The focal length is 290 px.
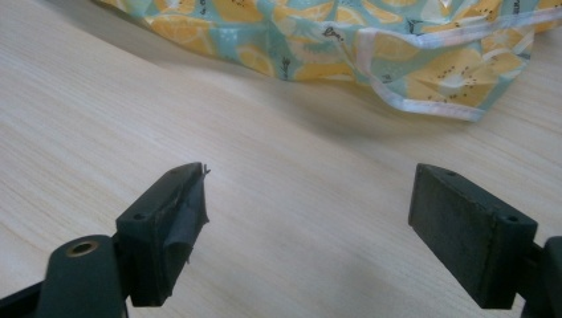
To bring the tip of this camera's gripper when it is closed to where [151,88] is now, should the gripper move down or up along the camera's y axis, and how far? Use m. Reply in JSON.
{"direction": "up", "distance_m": 0.049}

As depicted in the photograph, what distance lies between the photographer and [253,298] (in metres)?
0.12

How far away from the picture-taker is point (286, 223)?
13.1 cm

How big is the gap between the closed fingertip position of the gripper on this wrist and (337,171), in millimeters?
37

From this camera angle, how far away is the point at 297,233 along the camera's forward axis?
0.419 feet

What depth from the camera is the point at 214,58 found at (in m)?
0.19

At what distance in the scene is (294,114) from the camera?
16.5cm

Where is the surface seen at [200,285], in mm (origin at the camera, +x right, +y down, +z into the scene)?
(-32, 52, 117)

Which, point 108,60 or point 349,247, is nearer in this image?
point 349,247

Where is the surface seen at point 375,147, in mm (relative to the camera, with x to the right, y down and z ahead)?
(50, -6, 152)

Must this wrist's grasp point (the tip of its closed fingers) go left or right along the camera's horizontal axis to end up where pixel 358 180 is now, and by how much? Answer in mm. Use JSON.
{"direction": "right", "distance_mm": 29}

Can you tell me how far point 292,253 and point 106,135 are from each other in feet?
0.38

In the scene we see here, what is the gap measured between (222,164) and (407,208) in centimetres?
9.3

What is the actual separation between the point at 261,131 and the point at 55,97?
0.12m

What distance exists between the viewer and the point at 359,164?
0.480 feet

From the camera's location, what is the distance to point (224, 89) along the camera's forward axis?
0.572 feet

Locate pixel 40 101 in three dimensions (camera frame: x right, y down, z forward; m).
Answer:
(-0.141, -0.034, 0.167)

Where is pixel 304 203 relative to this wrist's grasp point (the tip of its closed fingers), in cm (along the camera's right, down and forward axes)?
(0.2, 1.4, 2.3)

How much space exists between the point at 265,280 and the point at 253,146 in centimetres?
6.7

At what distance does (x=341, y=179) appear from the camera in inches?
5.57

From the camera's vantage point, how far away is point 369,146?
0.503 ft

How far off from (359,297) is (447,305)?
34mm

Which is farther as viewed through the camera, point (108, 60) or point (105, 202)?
point (108, 60)
